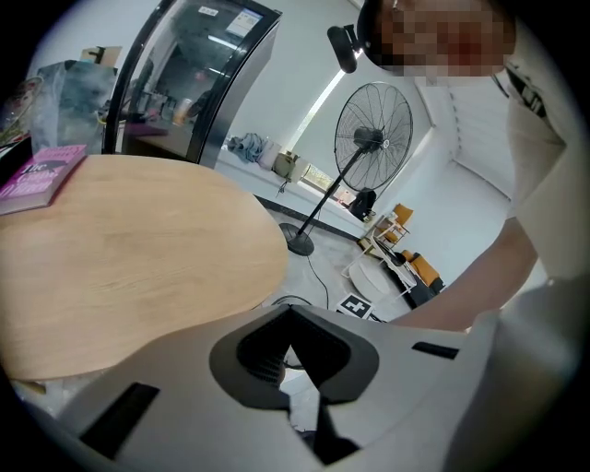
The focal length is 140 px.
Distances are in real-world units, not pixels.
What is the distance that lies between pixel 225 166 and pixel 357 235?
2.204 meters

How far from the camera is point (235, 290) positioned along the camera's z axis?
185 mm

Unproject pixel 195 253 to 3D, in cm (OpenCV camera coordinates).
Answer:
(-14.8, 2.7, 19.0)

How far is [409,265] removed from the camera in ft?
6.476

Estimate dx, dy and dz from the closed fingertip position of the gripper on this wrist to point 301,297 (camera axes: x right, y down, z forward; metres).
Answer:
(0.057, 0.338, 0.748)

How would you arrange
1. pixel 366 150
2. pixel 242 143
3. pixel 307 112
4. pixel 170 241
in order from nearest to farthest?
pixel 170 241 < pixel 366 150 < pixel 242 143 < pixel 307 112

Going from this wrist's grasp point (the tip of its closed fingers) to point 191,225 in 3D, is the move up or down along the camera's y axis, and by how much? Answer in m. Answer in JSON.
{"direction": "up", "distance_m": 0.074}

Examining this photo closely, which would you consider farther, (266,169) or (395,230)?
(395,230)

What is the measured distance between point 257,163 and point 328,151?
2.802ft

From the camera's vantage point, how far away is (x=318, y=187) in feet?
5.991

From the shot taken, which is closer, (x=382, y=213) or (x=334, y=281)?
(x=334, y=281)

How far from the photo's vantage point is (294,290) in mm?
869

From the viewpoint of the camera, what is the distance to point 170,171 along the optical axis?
0.295m

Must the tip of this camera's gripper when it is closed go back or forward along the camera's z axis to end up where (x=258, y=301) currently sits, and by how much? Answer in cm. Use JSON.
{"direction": "forward", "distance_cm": 8.1}

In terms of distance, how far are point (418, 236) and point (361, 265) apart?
2082 millimetres

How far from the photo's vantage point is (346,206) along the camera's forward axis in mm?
2107

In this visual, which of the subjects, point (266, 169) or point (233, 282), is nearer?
point (233, 282)

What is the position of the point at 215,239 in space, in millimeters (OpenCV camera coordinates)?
(-138, 4, 234)

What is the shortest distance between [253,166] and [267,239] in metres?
1.107

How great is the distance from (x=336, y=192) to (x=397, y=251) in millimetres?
1867

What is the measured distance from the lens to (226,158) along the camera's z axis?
3.464 ft

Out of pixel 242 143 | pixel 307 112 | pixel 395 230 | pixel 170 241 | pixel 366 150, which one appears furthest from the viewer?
pixel 395 230

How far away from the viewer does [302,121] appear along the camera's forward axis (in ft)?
3.862

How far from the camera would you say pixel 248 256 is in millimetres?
248

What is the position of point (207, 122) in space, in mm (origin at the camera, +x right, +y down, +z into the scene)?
(-279, -382, 344)

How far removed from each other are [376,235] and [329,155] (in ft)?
5.188

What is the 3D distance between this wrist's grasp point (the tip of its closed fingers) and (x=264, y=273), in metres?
0.140
